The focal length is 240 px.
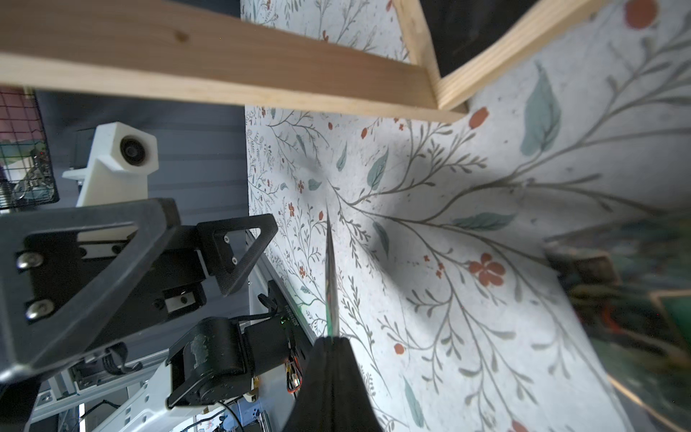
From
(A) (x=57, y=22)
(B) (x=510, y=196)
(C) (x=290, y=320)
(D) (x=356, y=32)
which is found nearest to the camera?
(A) (x=57, y=22)

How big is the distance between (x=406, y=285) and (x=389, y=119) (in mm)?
102

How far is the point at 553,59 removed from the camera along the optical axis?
0.287ft

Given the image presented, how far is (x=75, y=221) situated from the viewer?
110 mm

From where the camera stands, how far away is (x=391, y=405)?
7.42 inches

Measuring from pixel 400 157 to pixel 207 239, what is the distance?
176 mm

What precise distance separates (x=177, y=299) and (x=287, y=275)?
0.611 feet

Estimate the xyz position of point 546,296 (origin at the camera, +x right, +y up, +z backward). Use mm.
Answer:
(85, -32, -97)

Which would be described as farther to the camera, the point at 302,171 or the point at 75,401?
the point at 75,401

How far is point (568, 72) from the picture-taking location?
0.277ft

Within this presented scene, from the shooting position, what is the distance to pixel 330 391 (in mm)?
69

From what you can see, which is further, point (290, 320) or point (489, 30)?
point (290, 320)

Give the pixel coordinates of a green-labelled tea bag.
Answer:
[330,269]

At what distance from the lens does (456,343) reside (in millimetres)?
134

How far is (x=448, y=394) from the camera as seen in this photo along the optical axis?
0.142 metres

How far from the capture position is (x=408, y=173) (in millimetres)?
149

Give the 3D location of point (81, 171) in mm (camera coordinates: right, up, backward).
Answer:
(-177, 26, -169)
